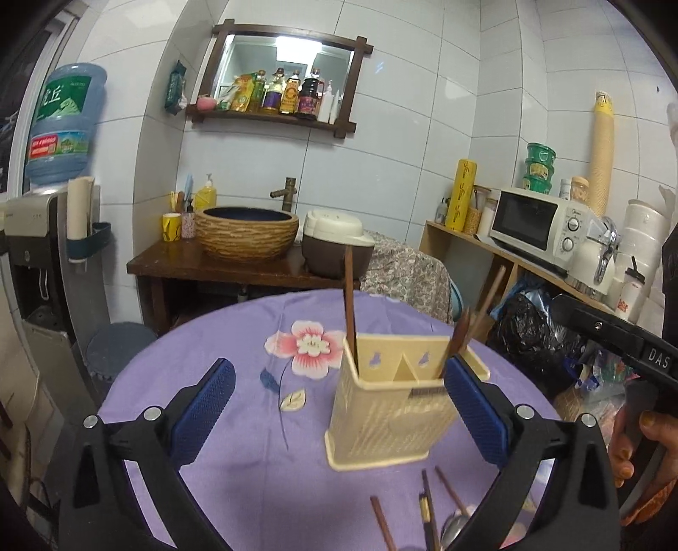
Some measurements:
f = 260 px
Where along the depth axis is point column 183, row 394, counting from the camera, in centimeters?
roughly 7.4cm

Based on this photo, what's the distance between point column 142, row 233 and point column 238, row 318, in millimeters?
roughly 605mm

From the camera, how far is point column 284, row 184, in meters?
roughly 1.093m

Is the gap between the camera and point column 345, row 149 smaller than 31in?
no

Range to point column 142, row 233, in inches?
roughly 28.2in

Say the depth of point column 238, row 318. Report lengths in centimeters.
roughly 48.9cm

